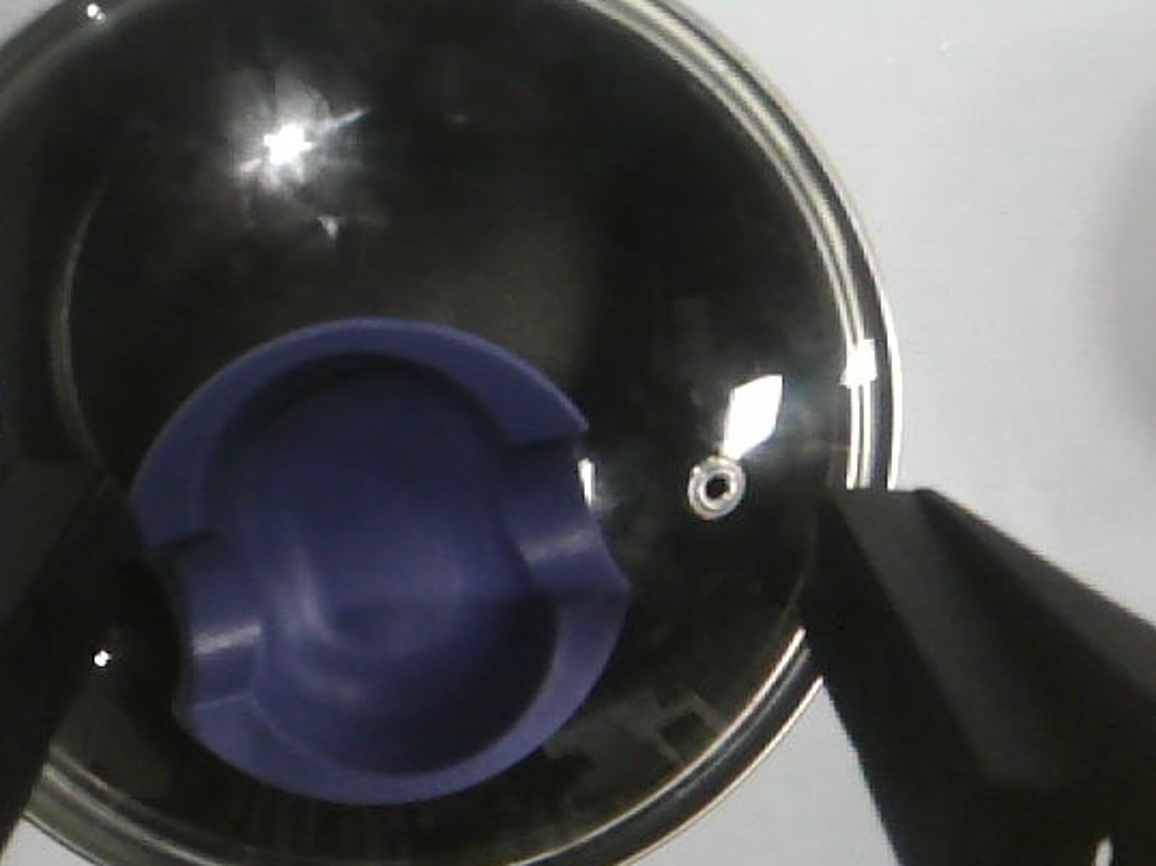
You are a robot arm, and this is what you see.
Edge to edge, the knob near (370, 559) spans 5.1 centimeters.
